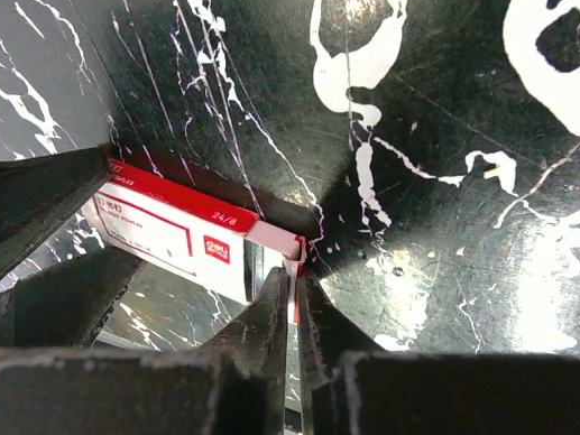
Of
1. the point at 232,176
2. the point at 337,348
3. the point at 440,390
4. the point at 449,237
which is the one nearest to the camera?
the point at 440,390

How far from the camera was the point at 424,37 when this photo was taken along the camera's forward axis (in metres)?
0.083

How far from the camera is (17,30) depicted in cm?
13.6

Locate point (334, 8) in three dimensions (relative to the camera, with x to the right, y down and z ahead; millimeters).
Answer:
(9, -42, 88)

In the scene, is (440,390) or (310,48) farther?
(310,48)

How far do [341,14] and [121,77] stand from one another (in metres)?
0.072

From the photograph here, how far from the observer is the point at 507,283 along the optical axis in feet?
0.373

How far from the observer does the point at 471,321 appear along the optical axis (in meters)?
0.130

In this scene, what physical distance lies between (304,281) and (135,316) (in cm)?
16.2

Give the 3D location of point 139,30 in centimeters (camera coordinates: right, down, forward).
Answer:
(-3.9, -4.8, 11.4)

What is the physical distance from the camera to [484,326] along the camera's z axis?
5.07 inches

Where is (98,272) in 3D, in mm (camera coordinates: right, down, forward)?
(-75, 22, 173)

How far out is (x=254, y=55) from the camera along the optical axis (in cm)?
10.3

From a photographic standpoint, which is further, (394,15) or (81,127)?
(81,127)

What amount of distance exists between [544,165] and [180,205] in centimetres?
10.3

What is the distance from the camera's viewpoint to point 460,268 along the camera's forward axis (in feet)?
0.387

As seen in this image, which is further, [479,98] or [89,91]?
[89,91]

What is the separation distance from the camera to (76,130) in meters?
0.157

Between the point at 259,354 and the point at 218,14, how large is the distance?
0.075 m

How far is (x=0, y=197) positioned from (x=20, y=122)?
2.09 inches

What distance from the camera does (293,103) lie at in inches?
4.23

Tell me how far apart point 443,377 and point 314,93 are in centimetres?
8.1

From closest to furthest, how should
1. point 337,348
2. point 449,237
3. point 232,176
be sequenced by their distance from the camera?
point 337,348
point 449,237
point 232,176
